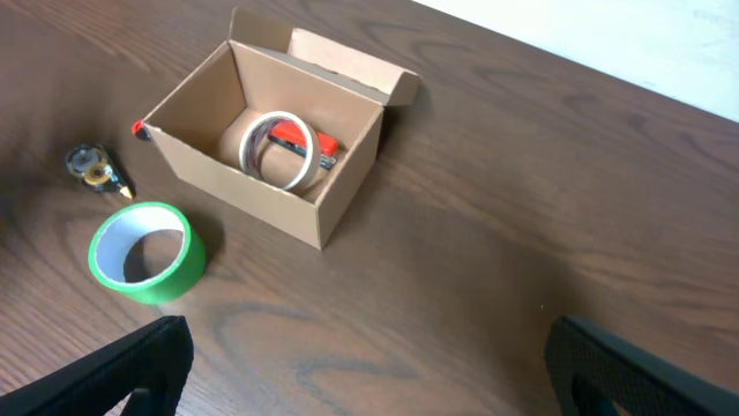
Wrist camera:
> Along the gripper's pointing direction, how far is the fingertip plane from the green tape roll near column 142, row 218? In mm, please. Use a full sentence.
The approach depth from the fingertips to the green tape roll near column 142, row 218 is about 262 millimeters.
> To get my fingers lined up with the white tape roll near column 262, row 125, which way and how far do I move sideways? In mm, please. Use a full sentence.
The TCP must translate sideways to align with the white tape roll near column 262, row 125, by 118 millimeters to the left.
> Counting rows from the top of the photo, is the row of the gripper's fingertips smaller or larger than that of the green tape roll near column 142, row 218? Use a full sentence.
The row number is larger for the gripper's fingertips.
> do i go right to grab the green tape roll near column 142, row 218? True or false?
False
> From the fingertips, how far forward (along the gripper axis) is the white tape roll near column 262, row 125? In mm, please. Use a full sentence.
In the pointing direction, the distance still to close between the jaws and the white tape roll near column 262, row 125 is 344 millimeters.
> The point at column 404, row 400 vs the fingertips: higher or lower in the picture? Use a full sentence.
In the picture, the point at column 404, row 400 appears lower than the fingertips.
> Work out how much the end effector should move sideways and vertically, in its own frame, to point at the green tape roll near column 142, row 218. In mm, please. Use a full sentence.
It's 226 millimeters to the left and 96 millimeters down in the gripper's frame.
